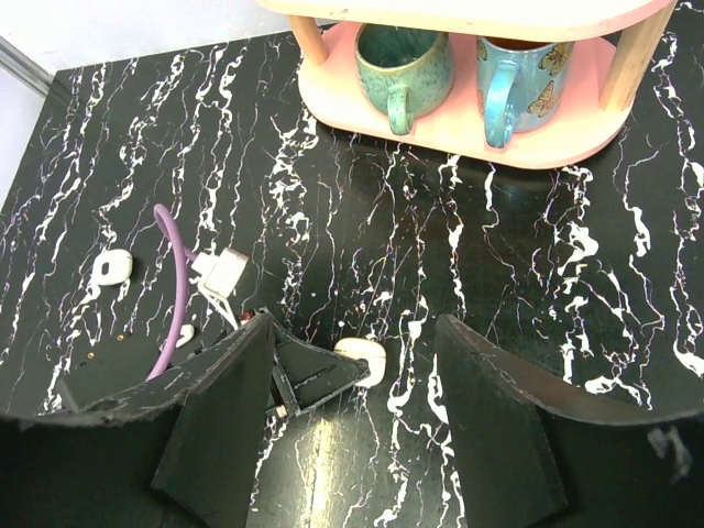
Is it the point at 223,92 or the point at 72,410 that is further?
the point at 223,92

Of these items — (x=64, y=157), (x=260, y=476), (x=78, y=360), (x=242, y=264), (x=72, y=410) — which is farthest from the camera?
(x=64, y=157)

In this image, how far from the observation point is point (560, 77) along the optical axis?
0.392m

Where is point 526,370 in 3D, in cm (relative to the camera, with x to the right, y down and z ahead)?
(3.7, 2.2, 9.4)

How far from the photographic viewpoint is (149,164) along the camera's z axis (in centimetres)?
63.2

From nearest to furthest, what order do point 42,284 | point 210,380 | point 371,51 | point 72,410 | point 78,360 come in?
1. point 210,380
2. point 72,410
3. point 371,51
4. point 78,360
5. point 42,284

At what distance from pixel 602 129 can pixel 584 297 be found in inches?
6.79

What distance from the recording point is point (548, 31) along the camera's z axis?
0.299 meters

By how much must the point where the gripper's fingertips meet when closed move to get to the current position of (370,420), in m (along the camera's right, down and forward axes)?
(0.015, 0.131, 0.277)

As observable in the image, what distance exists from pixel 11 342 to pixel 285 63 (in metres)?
0.549

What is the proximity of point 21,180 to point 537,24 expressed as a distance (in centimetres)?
78.7

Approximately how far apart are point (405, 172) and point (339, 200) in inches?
3.37

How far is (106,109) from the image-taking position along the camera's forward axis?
2.305 feet

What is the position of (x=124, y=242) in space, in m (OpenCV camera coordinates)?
(-0.321, -0.036, 0.593)

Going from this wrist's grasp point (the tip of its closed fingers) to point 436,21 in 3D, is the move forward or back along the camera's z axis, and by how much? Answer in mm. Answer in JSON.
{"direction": "forward", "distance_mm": 181}

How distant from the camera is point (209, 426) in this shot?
8.6 cm

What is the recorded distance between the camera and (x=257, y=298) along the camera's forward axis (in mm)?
507

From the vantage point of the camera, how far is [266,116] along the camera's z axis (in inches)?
23.60

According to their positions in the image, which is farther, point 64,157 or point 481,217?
point 64,157

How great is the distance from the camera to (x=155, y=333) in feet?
1.741

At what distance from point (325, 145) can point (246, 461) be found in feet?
1.602

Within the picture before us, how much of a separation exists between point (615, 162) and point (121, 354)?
0.491 meters

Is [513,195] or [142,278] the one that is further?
[142,278]

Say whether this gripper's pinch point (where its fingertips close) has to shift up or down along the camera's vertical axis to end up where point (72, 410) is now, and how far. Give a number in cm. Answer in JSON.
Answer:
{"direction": "down", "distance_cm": 7.4}

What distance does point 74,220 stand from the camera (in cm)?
63.5

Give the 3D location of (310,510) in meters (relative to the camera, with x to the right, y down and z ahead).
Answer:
(-0.044, 0.234, 0.413)

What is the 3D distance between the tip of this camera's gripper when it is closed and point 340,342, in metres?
0.295
